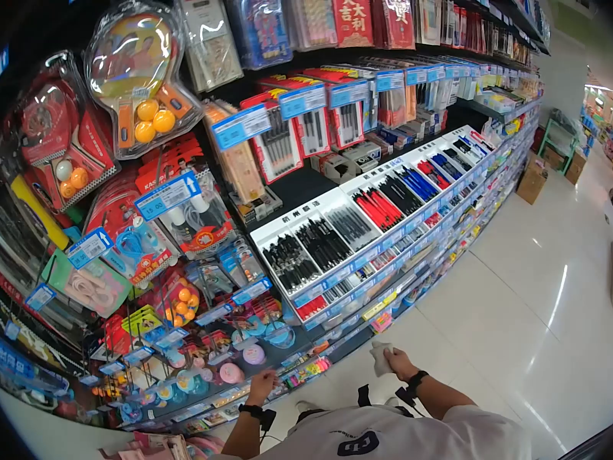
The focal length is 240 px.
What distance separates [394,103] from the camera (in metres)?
0.568

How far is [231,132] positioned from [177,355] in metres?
0.909

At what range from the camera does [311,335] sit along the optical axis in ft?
2.968

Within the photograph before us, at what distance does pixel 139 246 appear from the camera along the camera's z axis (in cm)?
43.0

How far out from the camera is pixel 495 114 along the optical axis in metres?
0.796

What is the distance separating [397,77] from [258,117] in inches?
11.66

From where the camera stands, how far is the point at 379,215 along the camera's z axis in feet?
2.108

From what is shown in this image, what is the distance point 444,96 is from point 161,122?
0.858 metres

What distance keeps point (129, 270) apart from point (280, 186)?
571mm

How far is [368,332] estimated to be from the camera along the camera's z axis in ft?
4.359

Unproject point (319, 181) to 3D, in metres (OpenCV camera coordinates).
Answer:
(0.051, -0.187, 0.890)

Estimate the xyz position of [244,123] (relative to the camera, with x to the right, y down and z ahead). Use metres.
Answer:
(-0.086, -0.146, 0.292)

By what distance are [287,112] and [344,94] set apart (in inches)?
4.42

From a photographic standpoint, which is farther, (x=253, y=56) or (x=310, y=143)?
(x=310, y=143)

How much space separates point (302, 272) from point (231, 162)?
1.032ft

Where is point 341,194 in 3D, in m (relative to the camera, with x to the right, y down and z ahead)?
(0.105, -0.105, 0.693)

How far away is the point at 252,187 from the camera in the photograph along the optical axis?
494mm

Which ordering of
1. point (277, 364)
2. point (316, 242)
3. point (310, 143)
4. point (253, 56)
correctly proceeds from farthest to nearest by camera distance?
1. point (277, 364)
2. point (316, 242)
3. point (310, 143)
4. point (253, 56)

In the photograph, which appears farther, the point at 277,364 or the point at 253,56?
the point at 277,364

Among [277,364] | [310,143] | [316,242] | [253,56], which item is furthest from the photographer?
[277,364]

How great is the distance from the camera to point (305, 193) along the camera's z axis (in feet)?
2.741

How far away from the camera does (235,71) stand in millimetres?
362

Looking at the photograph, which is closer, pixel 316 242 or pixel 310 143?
pixel 310 143
